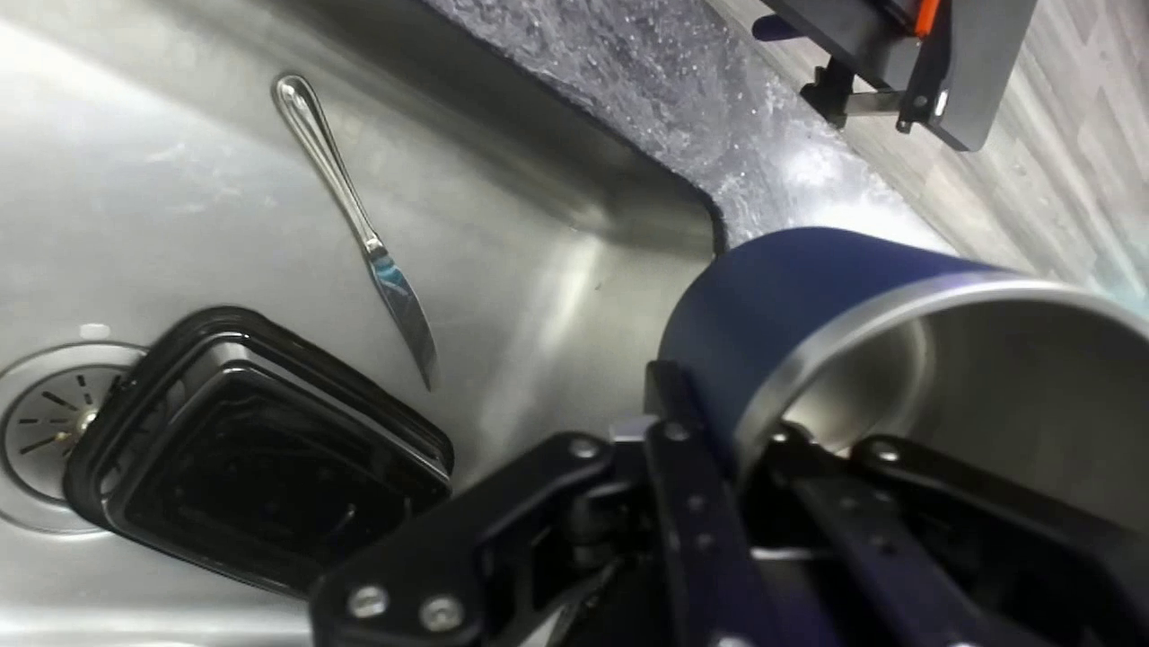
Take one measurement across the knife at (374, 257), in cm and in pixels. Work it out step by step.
Physical span ≈ 21.7 cm
Edges: (283, 74), (434, 376)
Apparent span = √((434 - 283)² + (376 - 74)²) = 338 px
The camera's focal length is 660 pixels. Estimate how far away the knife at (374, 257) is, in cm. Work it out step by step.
Depth = focal length · physical span / apparent span = 660 · 21.7 / 338 = 42.4 cm
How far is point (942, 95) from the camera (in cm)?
49.2
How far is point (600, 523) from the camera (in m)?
0.122
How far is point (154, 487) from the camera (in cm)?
36.3
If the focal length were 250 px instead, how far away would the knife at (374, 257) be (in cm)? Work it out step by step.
Depth = focal length · physical span / apparent span = 250 · 21.7 / 338 = 16.1 cm
